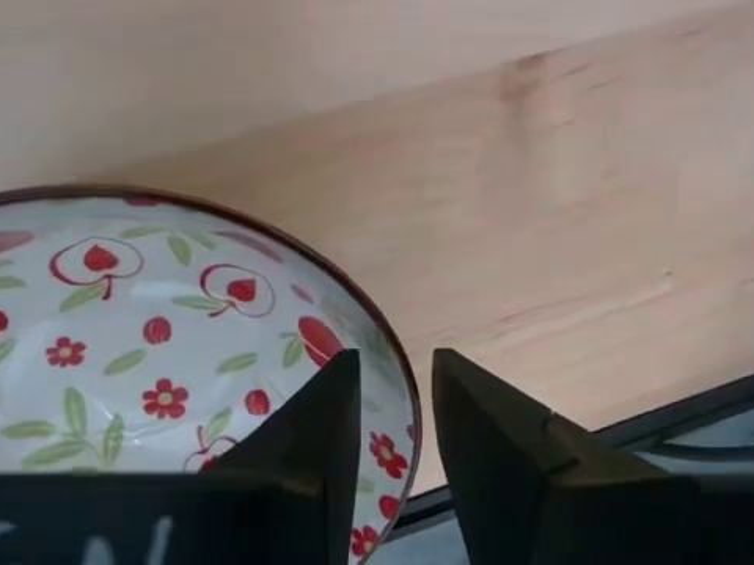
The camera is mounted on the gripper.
Question: In the left-right direction, how far is the speckled bowl at (x=82, y=346) from the fingers?
Answer: Left 2.9 in.

Question: How far must the end effector move forward until its tips are level with the speckled bowl at (x=82, y=346)?
Answer: Roughly 0.5 in.

